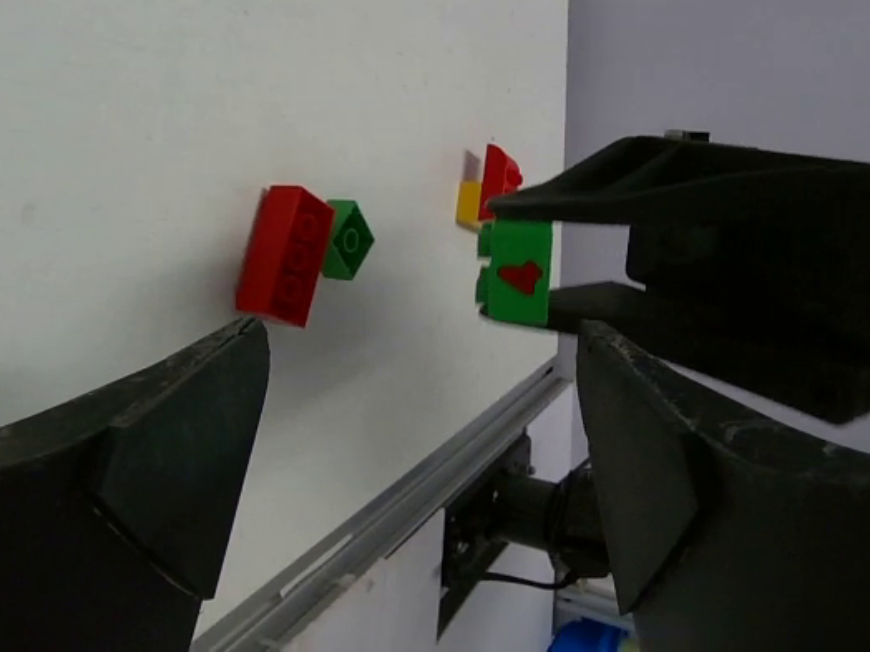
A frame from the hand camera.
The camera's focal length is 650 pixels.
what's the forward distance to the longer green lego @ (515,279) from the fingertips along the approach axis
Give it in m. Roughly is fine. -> About 0.05 m along the axis.
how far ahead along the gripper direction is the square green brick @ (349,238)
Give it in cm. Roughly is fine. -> 16 cm in the pointing direction.
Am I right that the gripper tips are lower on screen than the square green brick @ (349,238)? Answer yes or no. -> Yes.
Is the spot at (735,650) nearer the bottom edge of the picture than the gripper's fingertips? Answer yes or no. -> Yes.
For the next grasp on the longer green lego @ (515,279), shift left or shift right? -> Right, judging by the image.
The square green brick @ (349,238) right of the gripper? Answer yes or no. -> no
